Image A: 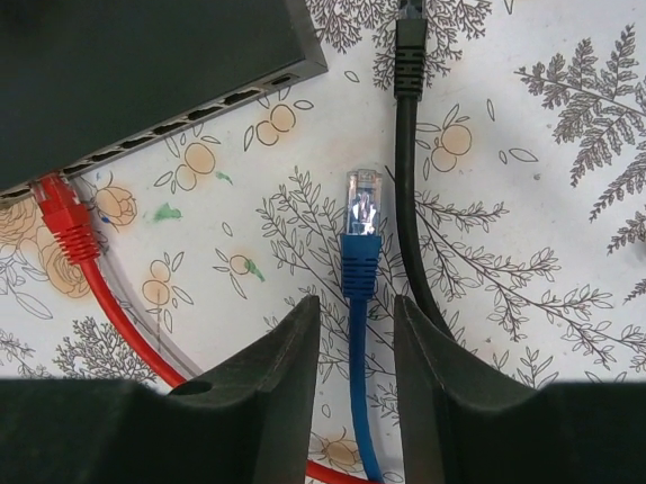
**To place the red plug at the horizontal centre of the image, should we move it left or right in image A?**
right

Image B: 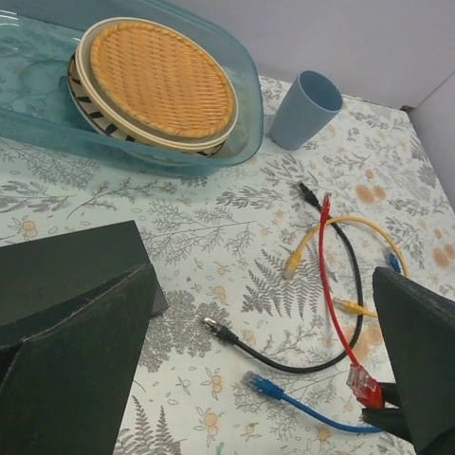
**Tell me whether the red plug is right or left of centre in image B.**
right

